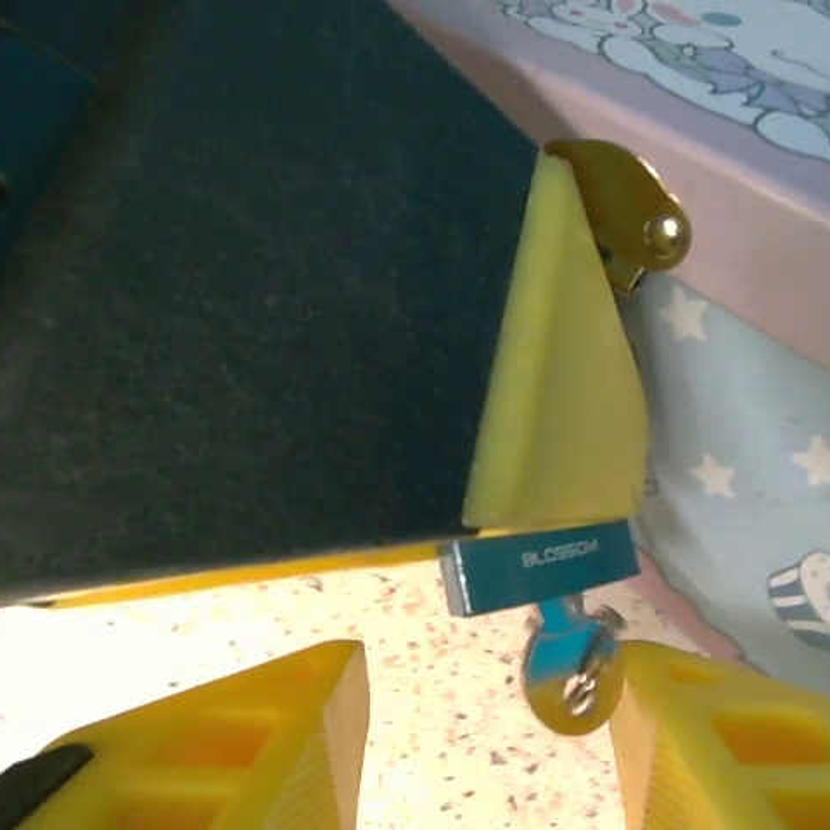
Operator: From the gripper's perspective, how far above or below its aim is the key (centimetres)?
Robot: Up: 0.7 cm
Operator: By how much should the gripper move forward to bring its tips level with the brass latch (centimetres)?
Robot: 0.7 cm
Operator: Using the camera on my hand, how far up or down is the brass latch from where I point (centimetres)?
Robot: Up: 6.0 cm
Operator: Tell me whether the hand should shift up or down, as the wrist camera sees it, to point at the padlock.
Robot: Up
